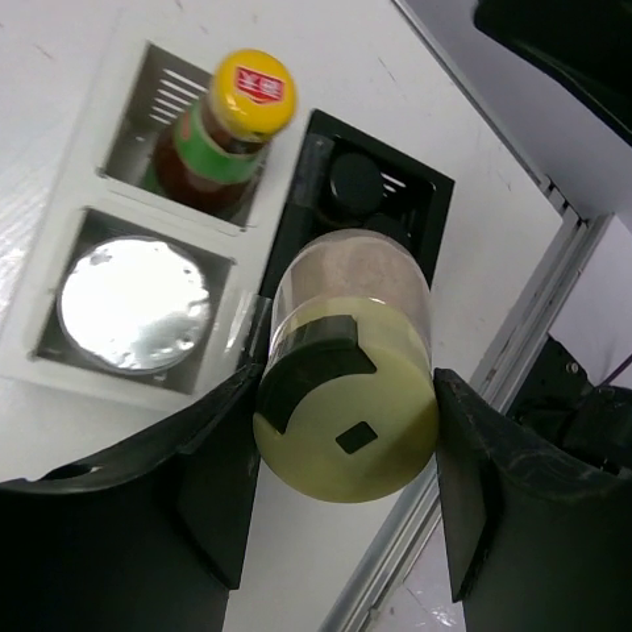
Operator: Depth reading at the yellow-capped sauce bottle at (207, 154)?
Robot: 22.9 centimeters
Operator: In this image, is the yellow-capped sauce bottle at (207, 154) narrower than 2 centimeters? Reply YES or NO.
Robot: NO
